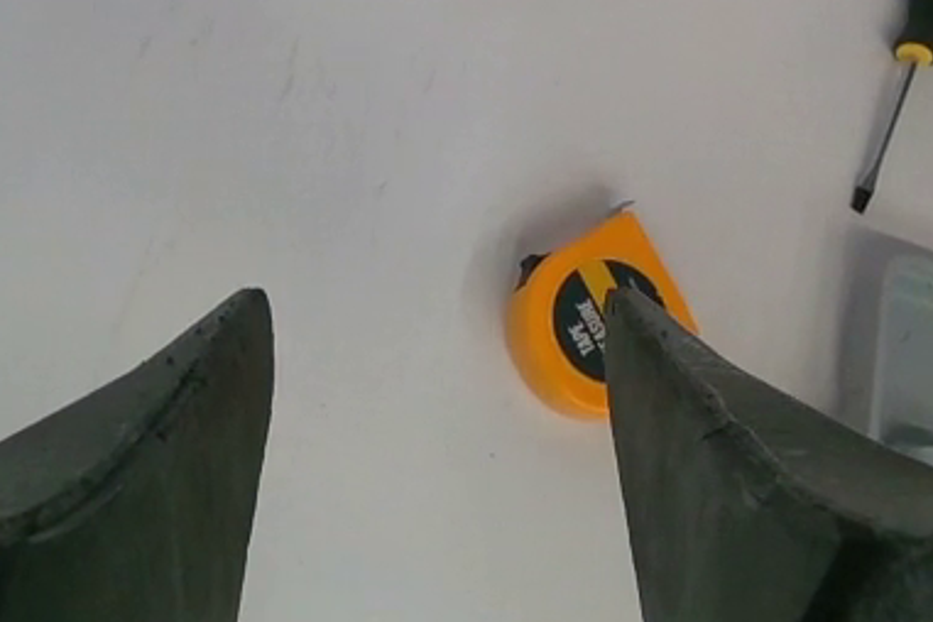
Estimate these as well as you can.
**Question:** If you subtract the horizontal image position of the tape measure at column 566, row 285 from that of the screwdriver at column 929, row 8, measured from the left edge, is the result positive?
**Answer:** yes

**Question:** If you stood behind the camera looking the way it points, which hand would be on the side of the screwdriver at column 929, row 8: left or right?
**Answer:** right

